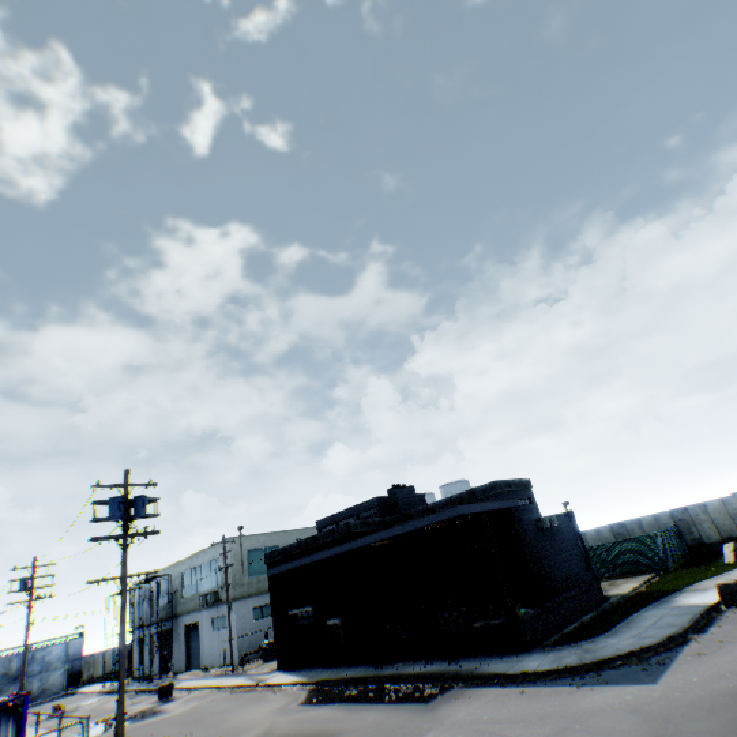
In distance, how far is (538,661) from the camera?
619 inches

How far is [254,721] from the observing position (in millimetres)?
18453

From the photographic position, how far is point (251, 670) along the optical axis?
103 feet

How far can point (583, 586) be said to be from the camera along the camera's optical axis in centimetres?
2472

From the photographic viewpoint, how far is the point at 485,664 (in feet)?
56.4

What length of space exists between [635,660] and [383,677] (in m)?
10.5

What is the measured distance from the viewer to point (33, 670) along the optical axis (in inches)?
2086

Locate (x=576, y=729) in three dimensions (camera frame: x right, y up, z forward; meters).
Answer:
(4.95, -8.67, 10.23)

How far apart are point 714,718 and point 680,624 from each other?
805cm

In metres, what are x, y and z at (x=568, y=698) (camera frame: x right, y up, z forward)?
(5.68, -9.46, 12.22)

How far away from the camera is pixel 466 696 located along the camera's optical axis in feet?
47.9

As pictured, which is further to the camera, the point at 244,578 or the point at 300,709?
the point at 244,578

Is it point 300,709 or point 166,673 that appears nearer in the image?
point 300,709

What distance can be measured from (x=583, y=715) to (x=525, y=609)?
35.6ft

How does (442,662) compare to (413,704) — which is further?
(442,662)

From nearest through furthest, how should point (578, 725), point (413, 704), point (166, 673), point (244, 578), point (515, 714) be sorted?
point (578, 725)
point (515, 714)
point (413, 704)
point (244, 578)
point (166, 673)

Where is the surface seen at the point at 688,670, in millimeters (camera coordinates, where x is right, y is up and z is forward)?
(8907, -8545, 11938)

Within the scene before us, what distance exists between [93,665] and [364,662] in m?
53.6

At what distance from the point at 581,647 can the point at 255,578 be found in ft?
103

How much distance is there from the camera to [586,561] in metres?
25.9

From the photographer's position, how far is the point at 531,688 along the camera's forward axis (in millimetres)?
13749

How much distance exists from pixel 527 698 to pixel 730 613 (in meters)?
9.50

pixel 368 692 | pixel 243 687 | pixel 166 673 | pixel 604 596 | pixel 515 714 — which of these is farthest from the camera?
pixel 166 673
